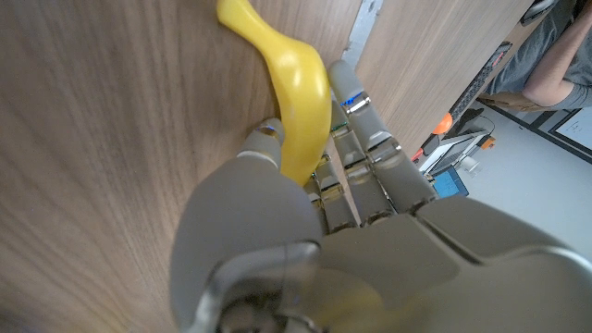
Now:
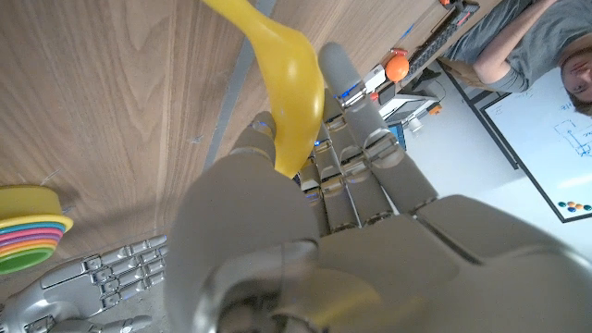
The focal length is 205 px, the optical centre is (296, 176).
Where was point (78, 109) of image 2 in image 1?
[155, 275]
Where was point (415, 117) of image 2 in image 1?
[466, 155]
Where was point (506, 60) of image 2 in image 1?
[564, 79]
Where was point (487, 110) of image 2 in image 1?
[559, 130]
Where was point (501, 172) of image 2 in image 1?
out of view
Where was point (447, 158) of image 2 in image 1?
[525, 192]
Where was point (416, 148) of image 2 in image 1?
[479, 187]
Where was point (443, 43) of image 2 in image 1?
[481, 85]
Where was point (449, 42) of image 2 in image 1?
[486, 81]
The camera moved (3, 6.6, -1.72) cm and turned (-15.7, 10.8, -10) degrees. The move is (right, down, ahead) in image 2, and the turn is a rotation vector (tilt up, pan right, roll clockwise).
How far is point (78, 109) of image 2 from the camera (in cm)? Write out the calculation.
In image 1: (155, 275)
Lens distortion: small, but non-square pixels can throw off triangulation
Estimated depth ≈ 19.7 cm
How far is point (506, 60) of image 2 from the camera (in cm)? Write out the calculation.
In image 1: (564, 79)
Lens distortion: small, but non-square pixels can throw off triangulation
Estimated depth ≈ 97.7 cm
